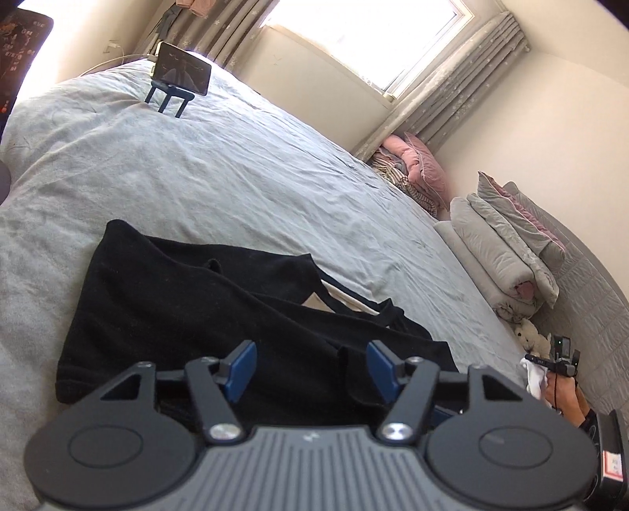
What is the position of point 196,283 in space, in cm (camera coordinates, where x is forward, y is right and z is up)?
(20.1, -8.2, -0.4)

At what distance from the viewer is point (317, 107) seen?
2116 millimetres

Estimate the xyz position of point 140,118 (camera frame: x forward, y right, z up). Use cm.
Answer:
(33.4, -24.9, 23.3)

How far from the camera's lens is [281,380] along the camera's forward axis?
196mm

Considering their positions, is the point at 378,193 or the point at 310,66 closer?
the point at 378,193

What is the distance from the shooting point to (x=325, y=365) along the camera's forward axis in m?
0.228

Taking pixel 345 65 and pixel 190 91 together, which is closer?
pixel 190 91

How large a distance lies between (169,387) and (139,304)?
10.0 cm

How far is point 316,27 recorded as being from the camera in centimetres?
171.5

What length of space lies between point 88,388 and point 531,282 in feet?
4.692

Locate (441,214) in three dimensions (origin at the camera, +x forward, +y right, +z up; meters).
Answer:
(2.100, 1.021, 0.485)

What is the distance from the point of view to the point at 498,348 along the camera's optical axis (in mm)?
733

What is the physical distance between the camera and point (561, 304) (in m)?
1.168

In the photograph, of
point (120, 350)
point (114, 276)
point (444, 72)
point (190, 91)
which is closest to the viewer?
point (120, 350)

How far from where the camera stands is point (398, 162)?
207.9 cm

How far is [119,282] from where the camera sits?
16.0 cm

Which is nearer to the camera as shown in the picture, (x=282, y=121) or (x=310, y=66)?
(x=282, y=121)

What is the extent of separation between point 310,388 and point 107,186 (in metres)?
0.248

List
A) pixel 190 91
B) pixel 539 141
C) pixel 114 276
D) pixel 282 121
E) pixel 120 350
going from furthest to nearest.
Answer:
pixel 539 141 → pixel 282 121 → pixel 190 91 → pixel 114 276 → pixel 120 350

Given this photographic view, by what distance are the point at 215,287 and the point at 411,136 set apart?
8.099 ft

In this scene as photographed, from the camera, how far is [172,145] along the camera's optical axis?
0.345m

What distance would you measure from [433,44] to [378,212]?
2.383m

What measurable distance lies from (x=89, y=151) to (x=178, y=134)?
0.187 m
